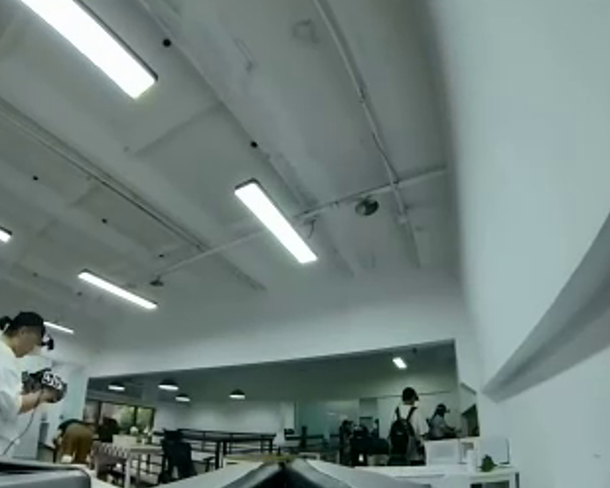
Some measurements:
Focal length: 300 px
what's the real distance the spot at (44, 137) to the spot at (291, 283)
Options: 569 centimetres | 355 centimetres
355 centimetres
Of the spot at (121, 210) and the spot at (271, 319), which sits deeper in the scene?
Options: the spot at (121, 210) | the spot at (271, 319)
the spot at (271, 319)
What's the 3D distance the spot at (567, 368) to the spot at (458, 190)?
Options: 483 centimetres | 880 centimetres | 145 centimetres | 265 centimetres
145 centimetres
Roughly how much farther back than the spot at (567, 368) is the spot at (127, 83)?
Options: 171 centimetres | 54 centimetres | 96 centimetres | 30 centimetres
54 centimetres
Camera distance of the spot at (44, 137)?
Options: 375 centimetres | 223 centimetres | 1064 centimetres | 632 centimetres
223 centimetres
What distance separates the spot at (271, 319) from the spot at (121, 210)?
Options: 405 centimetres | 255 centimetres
255 centimetres
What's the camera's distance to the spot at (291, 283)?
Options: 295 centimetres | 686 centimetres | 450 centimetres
450 centimetres
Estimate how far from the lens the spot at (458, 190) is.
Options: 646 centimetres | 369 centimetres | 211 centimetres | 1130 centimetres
211 centimetres
